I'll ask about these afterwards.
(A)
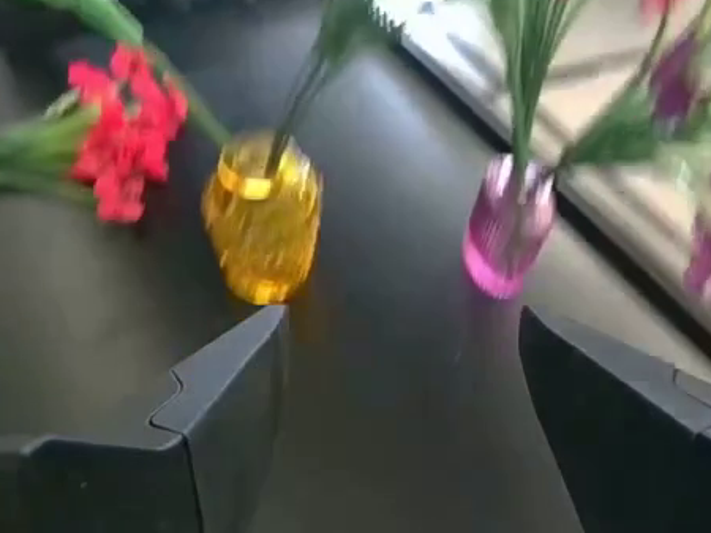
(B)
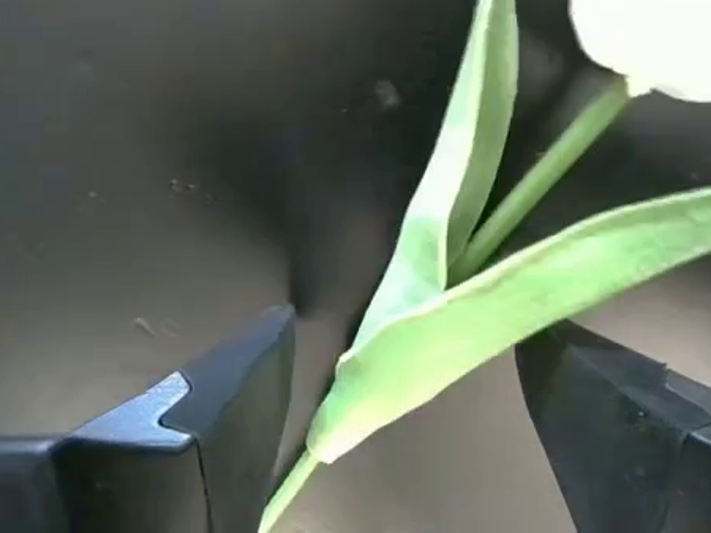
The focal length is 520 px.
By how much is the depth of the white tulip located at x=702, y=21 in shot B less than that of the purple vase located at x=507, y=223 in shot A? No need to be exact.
27cm
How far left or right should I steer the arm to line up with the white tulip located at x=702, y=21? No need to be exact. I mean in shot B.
3cm to the right
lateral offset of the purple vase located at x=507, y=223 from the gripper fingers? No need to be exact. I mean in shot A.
8cm to the right
